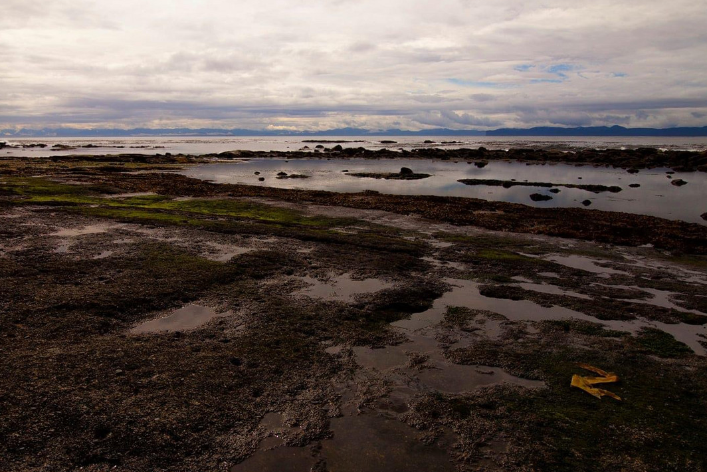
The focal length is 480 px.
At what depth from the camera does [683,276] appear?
69.4ft

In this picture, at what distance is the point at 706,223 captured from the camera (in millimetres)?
34964

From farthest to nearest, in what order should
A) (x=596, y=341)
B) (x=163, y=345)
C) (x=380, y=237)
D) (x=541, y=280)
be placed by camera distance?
1. (x=380, y=237)
2. (x=541, y=280)
3. (x=596, y=341)
4. (x=163, y=345)

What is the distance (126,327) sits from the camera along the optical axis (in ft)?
40.3

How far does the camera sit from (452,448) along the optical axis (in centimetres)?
854

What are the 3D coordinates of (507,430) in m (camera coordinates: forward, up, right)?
(9.16, -3.69, 2.87)

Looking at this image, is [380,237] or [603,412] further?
[380,237]

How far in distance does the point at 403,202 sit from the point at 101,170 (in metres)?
46.3

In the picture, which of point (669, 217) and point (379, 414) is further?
point (669, 217)

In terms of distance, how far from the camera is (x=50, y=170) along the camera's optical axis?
59.8 m

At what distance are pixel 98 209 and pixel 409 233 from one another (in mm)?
20764

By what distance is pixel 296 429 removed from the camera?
867 cm

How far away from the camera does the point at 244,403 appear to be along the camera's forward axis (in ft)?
30.4

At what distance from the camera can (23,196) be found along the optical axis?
35095 millimetres

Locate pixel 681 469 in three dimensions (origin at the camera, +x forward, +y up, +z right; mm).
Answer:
(8336, -3903, 5383)

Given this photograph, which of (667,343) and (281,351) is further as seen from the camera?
(667,343)

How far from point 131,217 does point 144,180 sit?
25.3 m

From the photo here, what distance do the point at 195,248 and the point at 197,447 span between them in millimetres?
14311

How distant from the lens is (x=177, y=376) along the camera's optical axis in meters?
9.86

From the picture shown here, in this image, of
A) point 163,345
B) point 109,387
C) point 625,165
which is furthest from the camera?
point 625,165

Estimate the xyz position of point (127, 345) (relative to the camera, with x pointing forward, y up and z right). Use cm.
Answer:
(1109, -270, -560)

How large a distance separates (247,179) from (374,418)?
52.2 m

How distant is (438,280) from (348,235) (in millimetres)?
8508
